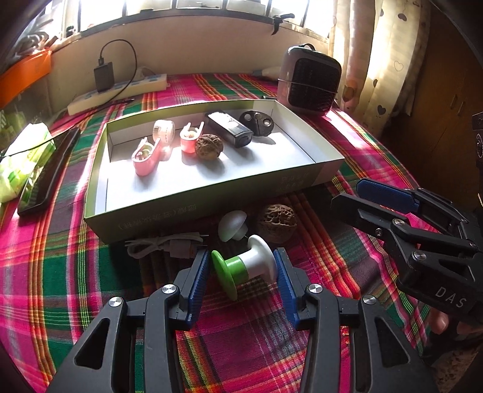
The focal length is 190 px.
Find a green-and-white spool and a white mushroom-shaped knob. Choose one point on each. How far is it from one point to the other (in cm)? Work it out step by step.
Green-and-white spool: pixel (244, 267), depth ≈ 10.3 cm
White mushroom-shaped knob: pixel (232, 223), depth ≈ 12.4 cm
Gap across the image ≈ 2.5 cm
Depth gap = 12.4 - 10.3 = 2.1 cm
Straight-line distance = √(gap across the image² + depth gap²) = √(2.5² + 2.1²) = 3.3 cm
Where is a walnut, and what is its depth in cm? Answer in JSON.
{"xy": [276, 222], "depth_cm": 13.1}
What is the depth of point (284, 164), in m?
0.206
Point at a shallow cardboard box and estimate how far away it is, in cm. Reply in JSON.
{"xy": [211, 201], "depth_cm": 13.3}
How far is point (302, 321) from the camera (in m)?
0.063
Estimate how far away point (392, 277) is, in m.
0.134
